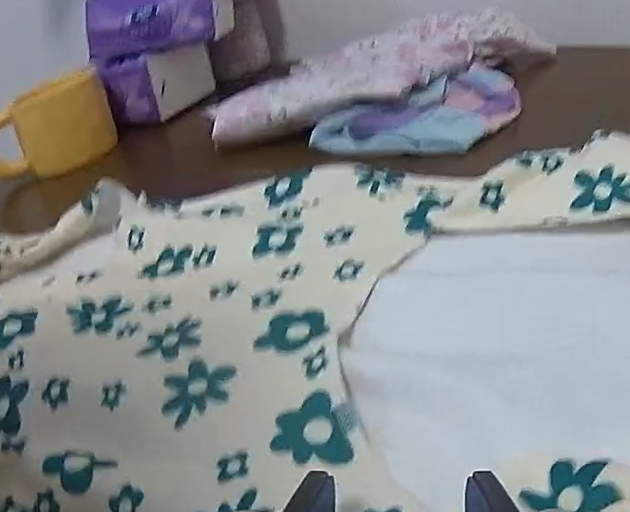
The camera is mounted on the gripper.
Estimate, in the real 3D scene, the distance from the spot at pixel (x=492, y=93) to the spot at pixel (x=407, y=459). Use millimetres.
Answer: About 357 mm
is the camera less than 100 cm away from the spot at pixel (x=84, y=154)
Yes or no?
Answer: Yes
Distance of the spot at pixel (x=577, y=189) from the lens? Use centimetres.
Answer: About 30.7 cm
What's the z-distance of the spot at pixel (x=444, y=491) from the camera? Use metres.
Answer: About 0.188 m
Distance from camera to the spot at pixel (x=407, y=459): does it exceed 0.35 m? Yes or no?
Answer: No
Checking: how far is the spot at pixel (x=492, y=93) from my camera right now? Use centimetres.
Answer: About 48.6 cm
